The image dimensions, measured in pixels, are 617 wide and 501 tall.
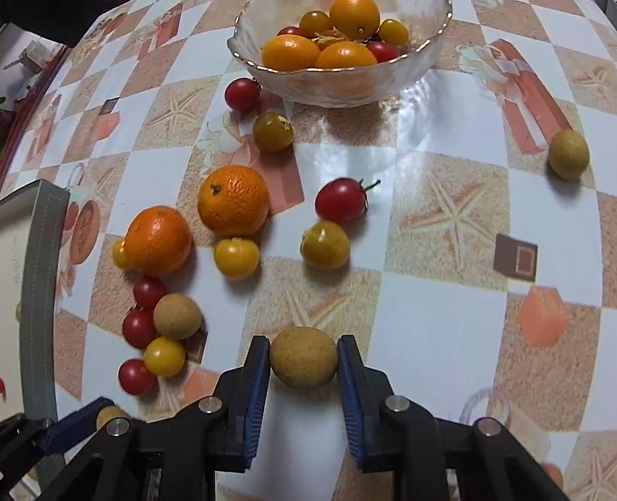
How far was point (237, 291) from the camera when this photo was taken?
155 mm

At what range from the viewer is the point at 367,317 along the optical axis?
0.450 ft

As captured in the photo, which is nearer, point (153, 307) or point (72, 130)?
point (153, 307)

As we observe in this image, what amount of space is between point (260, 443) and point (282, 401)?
2.7 centimetres

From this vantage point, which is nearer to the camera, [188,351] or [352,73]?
[352,73]

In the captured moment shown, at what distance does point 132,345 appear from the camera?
5.83 inches

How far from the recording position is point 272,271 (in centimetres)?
15.3

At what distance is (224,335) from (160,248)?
0.055m

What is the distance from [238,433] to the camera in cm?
6.6

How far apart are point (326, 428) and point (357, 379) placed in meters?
0.061

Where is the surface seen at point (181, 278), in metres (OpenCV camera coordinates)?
(-0.072, 0.015, 0.166)

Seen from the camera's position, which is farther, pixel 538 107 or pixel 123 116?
pixel 123 116

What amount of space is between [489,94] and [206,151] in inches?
7.10

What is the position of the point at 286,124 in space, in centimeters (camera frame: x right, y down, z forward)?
(-1.1, -6.7, 15.4)

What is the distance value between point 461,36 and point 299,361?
23.0cm

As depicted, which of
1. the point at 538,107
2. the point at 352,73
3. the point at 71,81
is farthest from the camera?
the point at 71,81

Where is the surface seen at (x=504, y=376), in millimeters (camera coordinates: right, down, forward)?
(91, 57, 114)

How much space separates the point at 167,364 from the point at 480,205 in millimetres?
177

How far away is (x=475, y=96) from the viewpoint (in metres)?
0.149

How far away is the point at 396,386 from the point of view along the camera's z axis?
0.126 metres

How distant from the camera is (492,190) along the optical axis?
0.446 feet

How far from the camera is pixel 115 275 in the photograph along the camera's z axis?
0.180 m

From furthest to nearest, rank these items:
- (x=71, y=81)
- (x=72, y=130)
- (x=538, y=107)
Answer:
(x=71, y=81) → (x=72, y=130) → (x=538, y=107)
